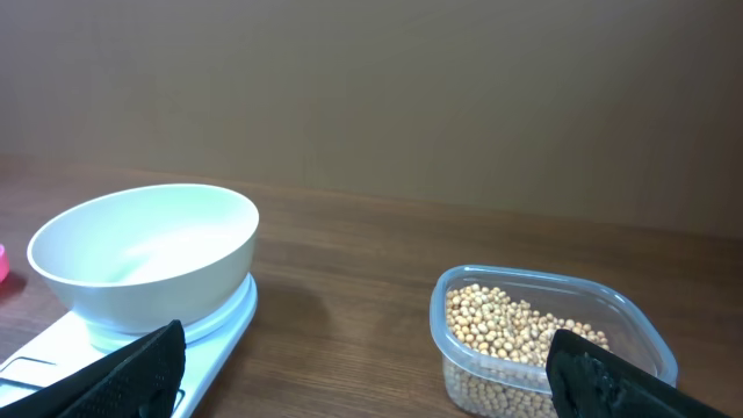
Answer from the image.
### Robot gripper question: is the scale at x=71, y=344 more than 400mm from the fingertips in a straight line?
No.

### Given the location of the white bowl at x=141, y=257, what camera-frame translation (left/right, up/down, forward/back) would bring the scale at x=71, y=344 to it? I need it in mm.
Right by 12mm, up by 59mm, forward by 71mm.

